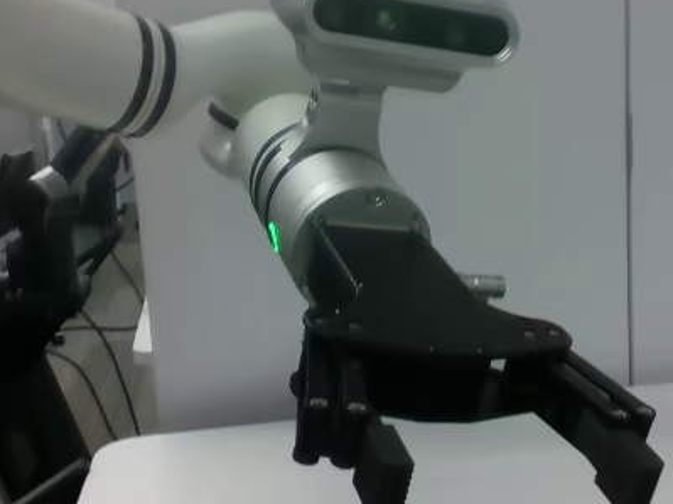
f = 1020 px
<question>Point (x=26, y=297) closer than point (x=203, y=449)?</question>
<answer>No</answer>
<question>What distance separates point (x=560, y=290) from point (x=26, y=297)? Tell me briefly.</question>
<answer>About 97.2 cm apart.</answer>
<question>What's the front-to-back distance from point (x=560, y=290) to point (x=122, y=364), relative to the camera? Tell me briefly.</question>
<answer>Estimated 112.6 cm.</answer>
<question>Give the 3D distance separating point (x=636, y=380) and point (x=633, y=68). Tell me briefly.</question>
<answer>26.3 cm</answer>
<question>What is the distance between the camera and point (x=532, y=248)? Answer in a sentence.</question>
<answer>The depth is 82.8 cm.</answer>
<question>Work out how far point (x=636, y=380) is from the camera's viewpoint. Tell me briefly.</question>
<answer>86.0 cm or so.</answer>
